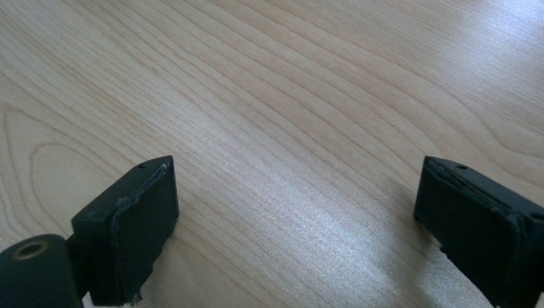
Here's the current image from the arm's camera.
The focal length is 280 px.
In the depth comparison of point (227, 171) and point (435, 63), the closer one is point (227, 171).
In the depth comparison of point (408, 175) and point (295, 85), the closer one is point (408, 175).
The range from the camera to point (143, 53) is 5.5 inches.
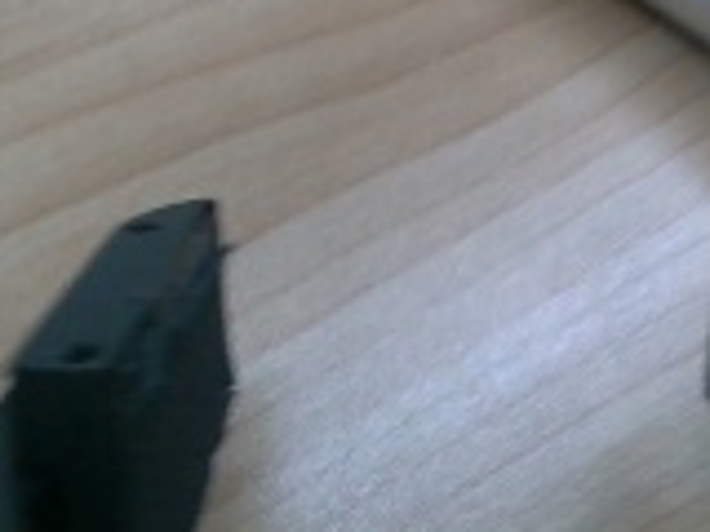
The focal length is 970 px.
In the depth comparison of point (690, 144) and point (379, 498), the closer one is point (379, 498).
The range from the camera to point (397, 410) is 4.9 inches.
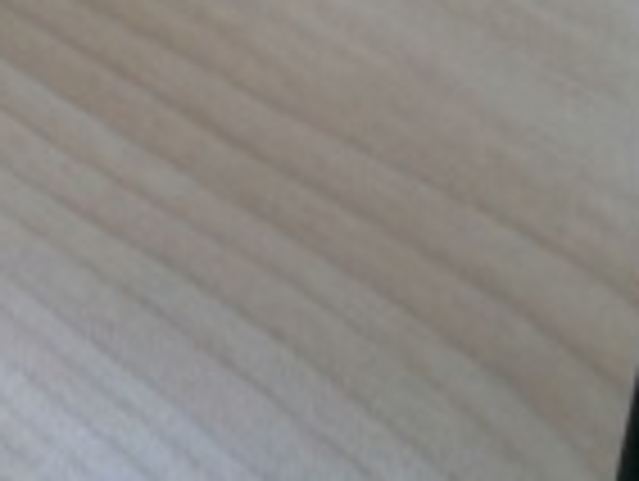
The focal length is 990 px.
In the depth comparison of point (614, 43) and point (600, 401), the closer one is point (600, 401).
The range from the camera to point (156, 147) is 6.7 inches.
